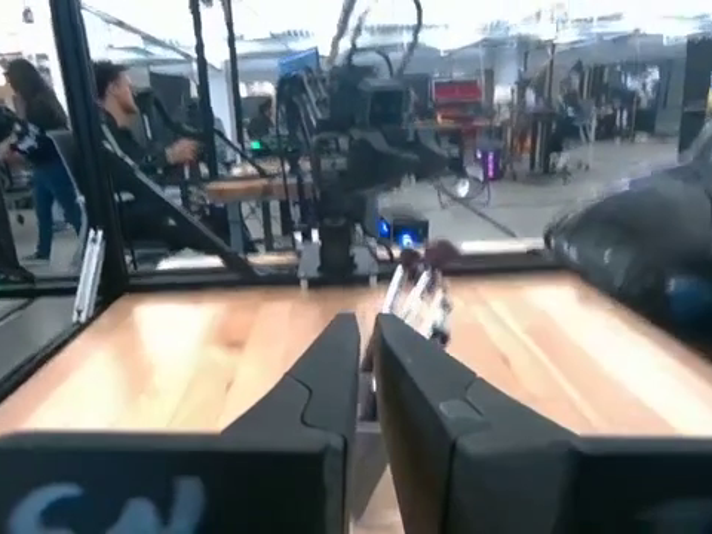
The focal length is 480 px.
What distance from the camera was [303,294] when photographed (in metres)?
0.70

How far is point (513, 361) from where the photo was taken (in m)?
0.52

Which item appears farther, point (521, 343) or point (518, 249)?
point (518, 249)

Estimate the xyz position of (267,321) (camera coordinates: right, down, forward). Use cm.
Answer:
(-11.6, 7.1, 62.1)

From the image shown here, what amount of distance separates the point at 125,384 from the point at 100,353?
0.09 metres

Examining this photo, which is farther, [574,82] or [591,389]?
[574,82]

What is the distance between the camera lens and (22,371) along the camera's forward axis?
1.640 feet

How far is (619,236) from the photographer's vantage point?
0.29 meters

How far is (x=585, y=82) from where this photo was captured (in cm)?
420.8

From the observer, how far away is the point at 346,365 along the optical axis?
8.0cm

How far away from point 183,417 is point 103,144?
1.533ft

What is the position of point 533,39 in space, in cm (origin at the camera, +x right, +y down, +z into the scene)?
(147.6, -190.8, 412.4)

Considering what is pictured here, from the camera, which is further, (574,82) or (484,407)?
(574,82)

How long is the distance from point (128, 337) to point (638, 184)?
557mm

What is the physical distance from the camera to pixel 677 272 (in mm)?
264

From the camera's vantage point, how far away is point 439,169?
0.51 m

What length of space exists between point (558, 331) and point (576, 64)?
4.33 metres

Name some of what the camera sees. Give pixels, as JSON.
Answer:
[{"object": "table", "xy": [248, 189]}, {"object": "brushes", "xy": [416, 289]}]
